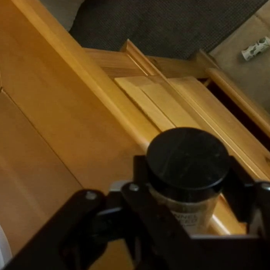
estimated depth of the spot at [217, 76] ... 70.7 cm
farther of the bottle at [188, 163] and the spot at [24, 37] ... The spot at [24, 37]
the spot at [68, 203] depth from viewpoint ... 11.2 cm
the spot at [116, 60] depth (from camera) ... 43.7 cm
the spot at [84, 19] depth estimate ... 109.4 cm
the spot at [141, 99] distance to camera ... 36.1 cm
